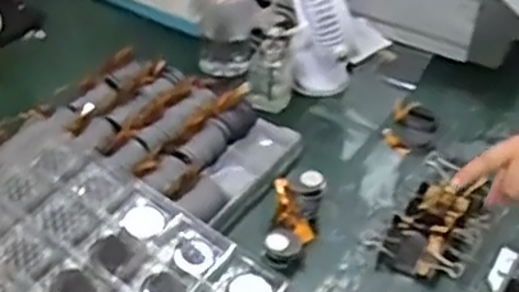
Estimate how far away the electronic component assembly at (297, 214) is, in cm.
88.6
